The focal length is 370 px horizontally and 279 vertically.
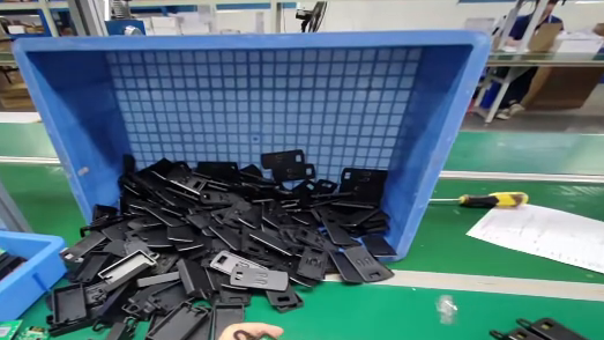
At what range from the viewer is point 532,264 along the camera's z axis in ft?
1.85

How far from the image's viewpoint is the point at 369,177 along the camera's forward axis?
653mm

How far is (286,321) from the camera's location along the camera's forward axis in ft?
1.27

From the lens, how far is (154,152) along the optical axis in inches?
25.08

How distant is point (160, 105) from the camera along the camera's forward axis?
1.985 ft

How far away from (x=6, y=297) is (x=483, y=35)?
58.6 cm

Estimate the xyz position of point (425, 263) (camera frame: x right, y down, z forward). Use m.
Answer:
(0.182, 0.184, 0.545)

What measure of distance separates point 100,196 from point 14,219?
12.5 cm

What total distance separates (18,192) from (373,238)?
2.595 feet

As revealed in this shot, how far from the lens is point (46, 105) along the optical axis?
43.4 centimetres

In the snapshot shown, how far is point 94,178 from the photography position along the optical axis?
1.710 feet

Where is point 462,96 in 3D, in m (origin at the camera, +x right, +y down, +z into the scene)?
(0.153, -0.087, 0.427)

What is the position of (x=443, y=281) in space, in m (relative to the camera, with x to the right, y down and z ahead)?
(0.187, 0.195, 0.483)

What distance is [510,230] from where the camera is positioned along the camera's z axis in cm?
66.4

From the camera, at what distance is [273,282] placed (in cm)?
42.0
